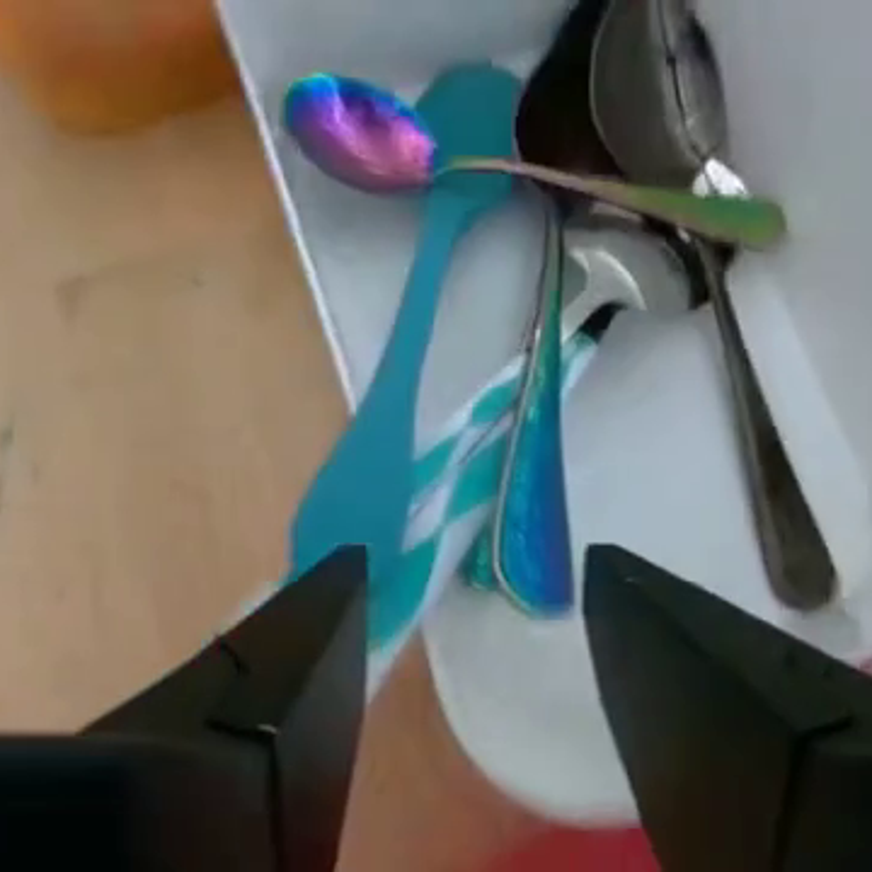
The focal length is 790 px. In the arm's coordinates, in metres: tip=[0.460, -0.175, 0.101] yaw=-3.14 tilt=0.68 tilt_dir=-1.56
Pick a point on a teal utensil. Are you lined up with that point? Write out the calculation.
Teal utensil: pixel (408, 415)
Going straight down, the gripper lands at: (461, 596)
Gap right in the picture ≈ -0.009 m
Gap up in the picture ≈ 0.034 m
Picture right, in the arm's axes = (cos(yaw), sin(yaw)) = (cos(-3.14), sin(-3.14)) = (-1.000, -0.002)
Picture up, in the arm's axes = (-sin(yaw), cos(yaw)) = (0.002, -1.000)
Move = gap right × picture right + gap up × picture up = -0.009 × (-1.000, -0.002) + 0.034 × (0.002, -1.000) = (0.009, -0.034) m
New position = tip + move = (0.460, -0.175) + (0.009, -0.034) = (0.469, -0.209) m
Length of the move = √(0.009² + (-0.034)²) = 0.035 m
Lined up (within 0.02 m)? 0.035 ≥ 0.02, so no
